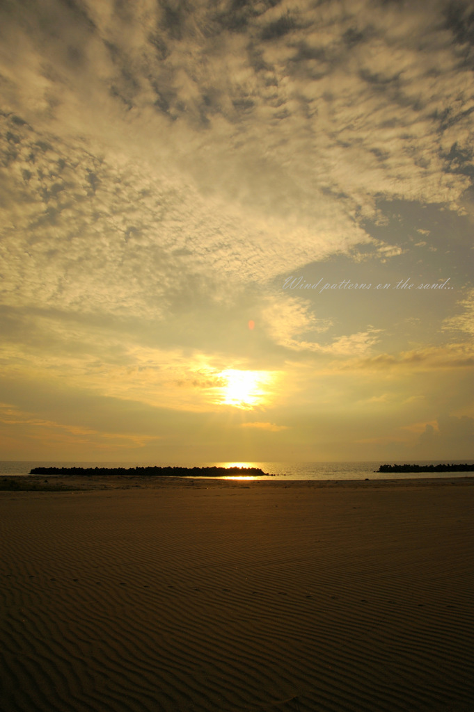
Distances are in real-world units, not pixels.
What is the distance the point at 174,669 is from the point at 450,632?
3872 mm

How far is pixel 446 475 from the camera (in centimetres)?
5416

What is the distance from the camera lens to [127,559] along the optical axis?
9664mm

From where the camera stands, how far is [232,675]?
15.1 ft

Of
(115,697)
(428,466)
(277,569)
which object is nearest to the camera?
(115,697)

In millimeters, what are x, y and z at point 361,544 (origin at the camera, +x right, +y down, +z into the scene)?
(3510, 5305, 11180)

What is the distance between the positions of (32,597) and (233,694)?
15.0 feet

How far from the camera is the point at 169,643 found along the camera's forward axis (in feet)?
17.6

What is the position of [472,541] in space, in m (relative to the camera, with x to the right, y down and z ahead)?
(6.77, 5.32, 11.38)

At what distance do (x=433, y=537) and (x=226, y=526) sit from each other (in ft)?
22.5

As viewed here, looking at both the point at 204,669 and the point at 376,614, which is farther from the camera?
the point at 376,614

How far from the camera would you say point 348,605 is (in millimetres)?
6621

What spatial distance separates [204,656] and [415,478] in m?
49.5

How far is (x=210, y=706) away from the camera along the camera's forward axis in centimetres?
405

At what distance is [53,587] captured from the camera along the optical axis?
24.9ft

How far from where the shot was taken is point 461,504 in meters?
20.3

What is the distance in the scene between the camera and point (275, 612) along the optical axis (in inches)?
251

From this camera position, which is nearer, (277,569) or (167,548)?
(277,569)

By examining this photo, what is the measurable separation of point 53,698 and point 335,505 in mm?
18088

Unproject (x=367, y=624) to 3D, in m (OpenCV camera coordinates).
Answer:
(1.92, 3.97, 5.85)

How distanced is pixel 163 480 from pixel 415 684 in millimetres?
45561

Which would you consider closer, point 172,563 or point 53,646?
point 53,646

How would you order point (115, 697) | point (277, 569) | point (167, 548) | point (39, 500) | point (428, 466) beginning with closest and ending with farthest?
point (115, 697), point (277, 569), point (167, 548), point (39, 500), point (428, 466)
